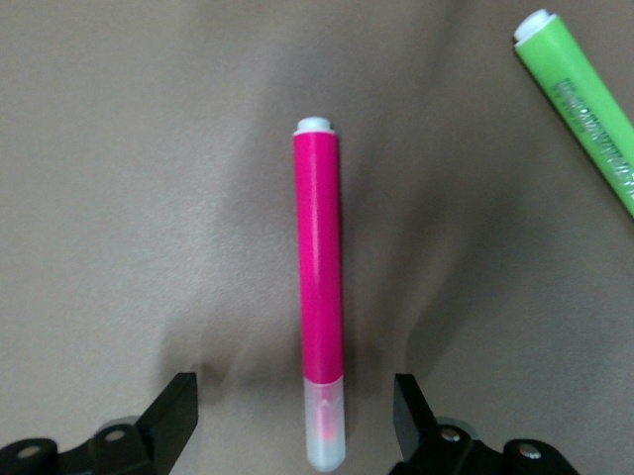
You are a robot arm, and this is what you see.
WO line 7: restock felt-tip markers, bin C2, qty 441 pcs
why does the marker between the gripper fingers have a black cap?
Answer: Its cap isn't black, it's clear and frosted.
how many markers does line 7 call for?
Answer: Line 7 calls for 441 pcs.
Give me the direct distance from the pink marker at <320, 298> to the spot at <544, 351>.
Answer: approximately 9.4cm
What's the z-distance of the pink marker at <320, 298> from the camera?
Answer: approximately 13.9cm
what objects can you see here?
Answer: Two markers and black gripper fingers
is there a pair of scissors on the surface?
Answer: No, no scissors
